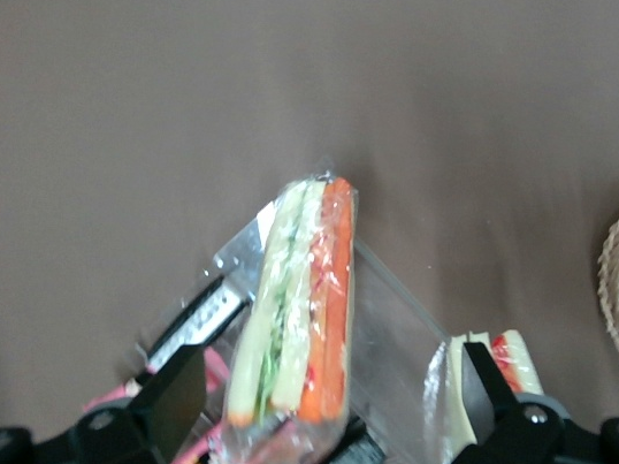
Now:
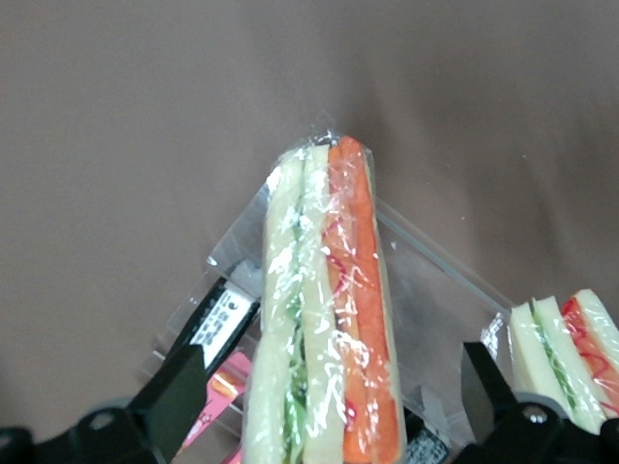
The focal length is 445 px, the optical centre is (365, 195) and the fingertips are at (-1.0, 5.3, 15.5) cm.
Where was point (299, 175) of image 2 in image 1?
[299, 200]
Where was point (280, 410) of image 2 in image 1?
[259, 361]
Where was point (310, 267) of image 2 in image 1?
[297, 266]
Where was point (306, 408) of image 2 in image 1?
[279, 364]
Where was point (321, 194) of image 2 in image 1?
[314, 216]
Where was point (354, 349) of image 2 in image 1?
[321, 330]
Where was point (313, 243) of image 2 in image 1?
[303, 250]
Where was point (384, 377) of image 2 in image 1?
[339, 354]
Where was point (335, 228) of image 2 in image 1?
[320, 242]
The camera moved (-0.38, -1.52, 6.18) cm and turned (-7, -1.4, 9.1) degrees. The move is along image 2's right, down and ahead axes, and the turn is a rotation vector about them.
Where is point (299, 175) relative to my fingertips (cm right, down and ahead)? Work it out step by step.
Same point in image 1: (299, 200)
Lens distortion: small
With the camera's turn undone = (299, 200) rotated by (7, 1.4, -9.1) degrees = (307, 155)
Shift in y = 155 - 175 = -20 px
Pixels from centre = 155 - 195 = -40 px
Depth = (focal length * move down - pixels from centre * move ahead) / shift = (445 * (-1.52) - (-40) * 6.18) / (-20) = (-676.4 - (-247.2)) / (-20) = -429.2 / (-20) = 21.5 cm
Right of the camera = (x - centre x) * depth / focal length = (299 - 365) * 21.5 / 445 = -3.2 cm
Down from the camera = (y - centre y) * depth / focal length = (175 - 195) * 21.5 / 445 = -1.0 cm
Offset = (right, down, depth) - fingertips = (-3.2, -1.0, 21.5) - (-1.0, 5.3, 15.5) = (-2.2, -6.3, 6.0) cm
Would closing now pinch that exact spot? no
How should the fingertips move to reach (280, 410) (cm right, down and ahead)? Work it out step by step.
Same point in image 1: (259, 361)
Lens distortion: small
With the camera's turn undone = (259, 361) rotated by (7, 1.4, -9.1) degrees = (296, 314)
Shift in y = 314 - 410 = -96 px
Pixels from centre = 314 - 195 = 119 px
Depth = (focal length * move down - pixels from centre * move ahead) / shift = (445 * (-1.52) - 119 * 6.18) / (-96) = (-676.4 - 735.42) / (-96) = -1411.82 / (-96) = 14.7 cm
Right of the camera = (x - centre x) * depth / focal length = (280 - 365) * 14.7 / 445 = -2.8 cm
Down from the camera = (y - centre y) * depth / focal length = (410 - 195) * 14.7 / 445 = 7.1 cm
Offset = (right, down, depth) - fingertips = (-2.8, 7.1, 14.7) - (-1.0, 5.3, 15.5) = (-1.8, 1.8, -0.8) cm
Would closing now pinch that exact spot? maybe
